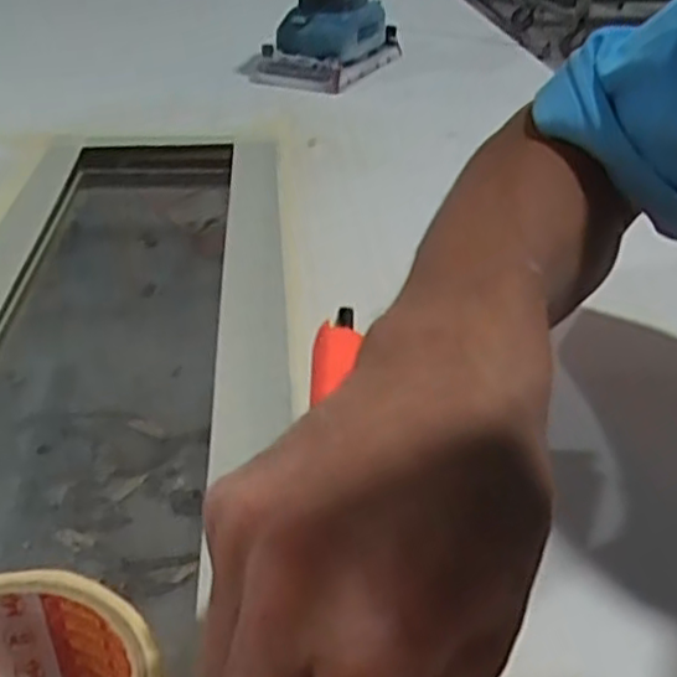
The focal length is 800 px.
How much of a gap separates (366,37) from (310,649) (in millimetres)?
860

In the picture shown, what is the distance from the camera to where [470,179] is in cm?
34.0

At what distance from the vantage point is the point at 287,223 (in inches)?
22.29

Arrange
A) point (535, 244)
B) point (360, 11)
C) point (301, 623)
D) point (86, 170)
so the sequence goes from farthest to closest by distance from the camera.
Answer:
point (360, 11) → point (86, 170) → point (535, 244) → point (301, 623)

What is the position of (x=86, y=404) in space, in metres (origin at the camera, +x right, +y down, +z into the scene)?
(-0.533, 0.140, 1.693)

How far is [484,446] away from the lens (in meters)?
0.199

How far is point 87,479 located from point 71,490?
4.2 centimetres

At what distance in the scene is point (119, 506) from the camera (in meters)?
1.530

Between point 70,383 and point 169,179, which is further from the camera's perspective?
point 70,383

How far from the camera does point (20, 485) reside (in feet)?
4.885

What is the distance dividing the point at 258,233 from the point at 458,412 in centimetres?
34.5

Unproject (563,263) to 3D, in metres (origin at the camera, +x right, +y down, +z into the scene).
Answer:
(0.085, -0.028, 0.306)

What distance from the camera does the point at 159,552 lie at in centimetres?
146.5

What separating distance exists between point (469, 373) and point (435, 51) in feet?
3.178

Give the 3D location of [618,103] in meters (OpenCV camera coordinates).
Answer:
(0.112, -0.094, 0.323)

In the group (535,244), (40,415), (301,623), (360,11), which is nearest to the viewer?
(301,623)

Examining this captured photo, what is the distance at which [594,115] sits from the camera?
0.326 m

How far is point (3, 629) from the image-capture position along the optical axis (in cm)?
24.7

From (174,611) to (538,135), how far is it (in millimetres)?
1161

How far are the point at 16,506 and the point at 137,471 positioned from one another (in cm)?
24.2

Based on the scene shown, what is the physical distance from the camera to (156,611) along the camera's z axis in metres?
1.305

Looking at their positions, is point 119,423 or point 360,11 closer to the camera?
point 360,11

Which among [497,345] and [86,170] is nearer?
[497,345]
